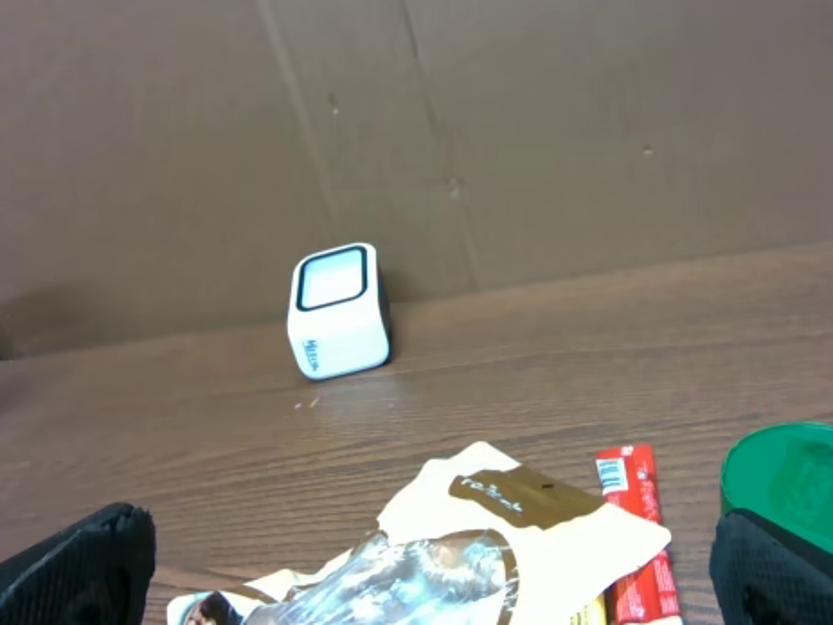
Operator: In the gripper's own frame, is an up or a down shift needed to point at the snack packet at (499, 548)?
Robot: down
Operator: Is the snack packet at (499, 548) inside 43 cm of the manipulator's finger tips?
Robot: yes
